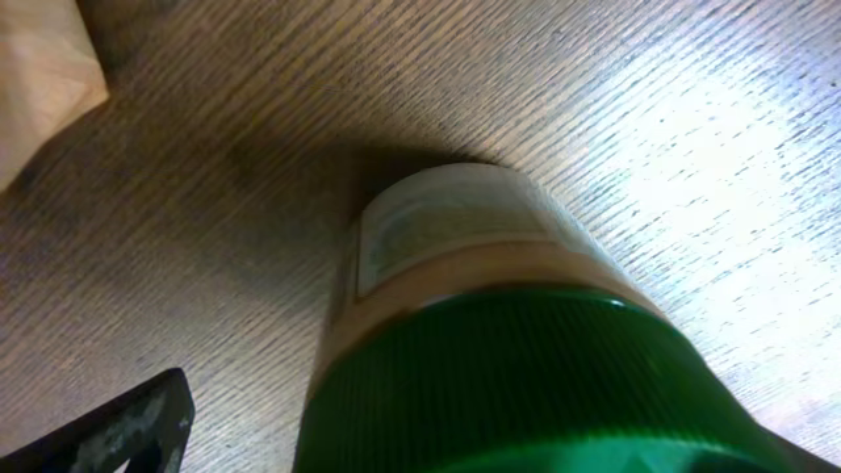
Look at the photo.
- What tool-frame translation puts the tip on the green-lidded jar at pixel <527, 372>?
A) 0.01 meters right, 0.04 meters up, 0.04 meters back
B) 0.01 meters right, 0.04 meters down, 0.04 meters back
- A
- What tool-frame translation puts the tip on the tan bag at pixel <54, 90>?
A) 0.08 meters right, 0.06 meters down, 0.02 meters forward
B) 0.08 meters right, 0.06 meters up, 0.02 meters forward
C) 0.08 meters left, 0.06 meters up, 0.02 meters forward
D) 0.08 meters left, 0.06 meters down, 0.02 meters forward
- C
